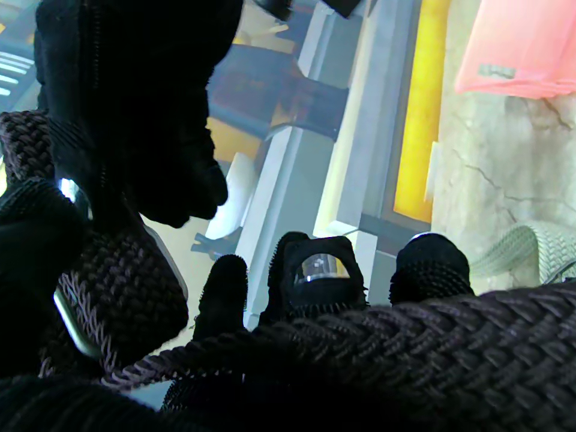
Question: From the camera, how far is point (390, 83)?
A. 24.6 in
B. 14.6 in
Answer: A

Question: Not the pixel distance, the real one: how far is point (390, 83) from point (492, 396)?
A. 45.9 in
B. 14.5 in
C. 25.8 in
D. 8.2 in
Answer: C

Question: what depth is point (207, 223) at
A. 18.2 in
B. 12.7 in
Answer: A

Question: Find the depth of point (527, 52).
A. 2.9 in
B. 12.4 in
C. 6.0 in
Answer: B

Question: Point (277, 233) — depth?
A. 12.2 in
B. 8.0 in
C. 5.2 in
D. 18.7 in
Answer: D

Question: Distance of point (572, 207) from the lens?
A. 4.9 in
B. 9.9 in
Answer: B

